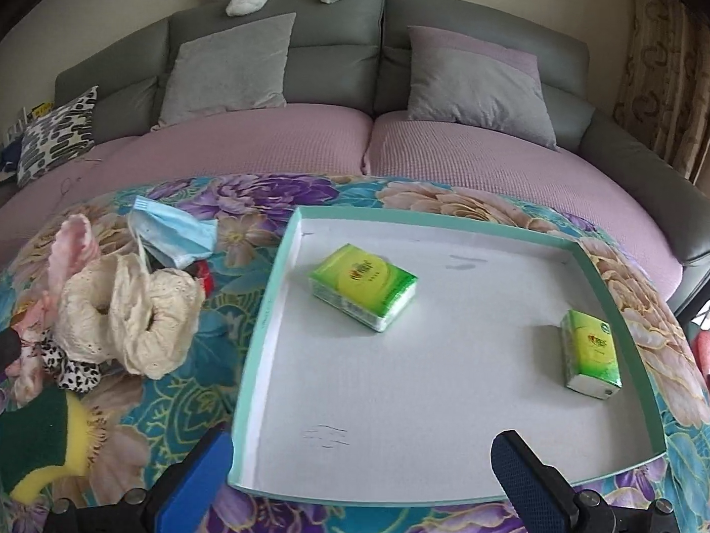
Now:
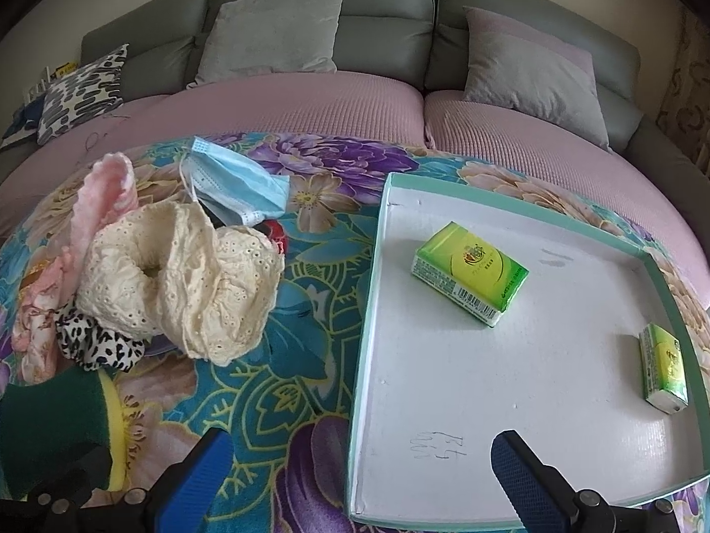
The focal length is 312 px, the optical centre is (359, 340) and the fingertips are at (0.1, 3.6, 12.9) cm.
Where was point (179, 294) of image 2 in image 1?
[120, 327]
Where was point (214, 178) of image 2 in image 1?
[155, 228]
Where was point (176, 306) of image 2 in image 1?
[118, 336]
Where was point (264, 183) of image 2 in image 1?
[194, 229]
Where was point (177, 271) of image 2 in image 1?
[117, 310]
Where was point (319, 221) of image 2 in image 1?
[243, 256]
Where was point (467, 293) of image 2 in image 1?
[352, 305]
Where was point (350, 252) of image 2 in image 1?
[263, 280]
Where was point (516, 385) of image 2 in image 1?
[402, 382]
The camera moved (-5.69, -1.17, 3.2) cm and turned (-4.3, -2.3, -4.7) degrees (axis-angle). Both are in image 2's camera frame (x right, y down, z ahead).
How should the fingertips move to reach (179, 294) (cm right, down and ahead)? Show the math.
Same point in image 1: (120, 327)
Lens distortion: too large to triangulate
Depth by eye ≈ 12.2 cm
Right of the camera ≈ -8.1 cm
Down from the camera ≈ -2.1 cm
Offset = (right, down, depth) - fingertips = (-8.1, -2.1, 12.2) - (0.1, 3.6, 12.9) = (-8.2, -5.7, -0.7) cm
Between the fingers? no
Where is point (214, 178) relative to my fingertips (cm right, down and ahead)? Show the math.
Same point in image 1: (155, 228)
Lens distortion: too large to triangulate
Depth by eye ≈ 18.1 cm
Right of the camera ≈ -10.2 cm
Down from the camera ≈ -11.4 cm
Offset = (right, down, depth) - fingertips = (-10.2, -11.4, 18.1) - (0.1, 3.6, 12.9) = (-10.3, -15.0, 5.2) cm
Between the fingers? no
